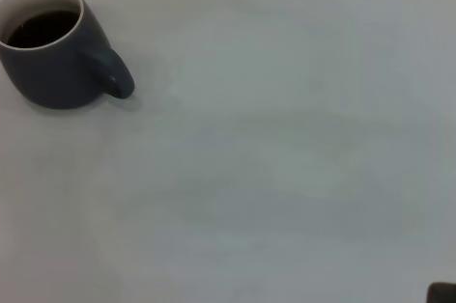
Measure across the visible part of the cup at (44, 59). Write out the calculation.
True span ≈ 9.2 cm
Opposite edges: (12, 80), (99, 26)
Span in pixels = sqrt((99 - 12)^2 + (80 - 26)^2) = 102 px
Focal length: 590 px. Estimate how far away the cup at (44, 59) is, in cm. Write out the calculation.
Distance = focal length * true span / span in pixels = 590 * 9.2 / 102 = 53.2 cm
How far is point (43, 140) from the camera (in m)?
0.56
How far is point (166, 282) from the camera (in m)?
0.49
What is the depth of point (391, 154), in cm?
55.5
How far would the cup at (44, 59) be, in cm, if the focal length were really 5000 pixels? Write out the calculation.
Distance = focal length * true span / span in pixels = 5000 * 9.2 / 102 = 451.0 cm
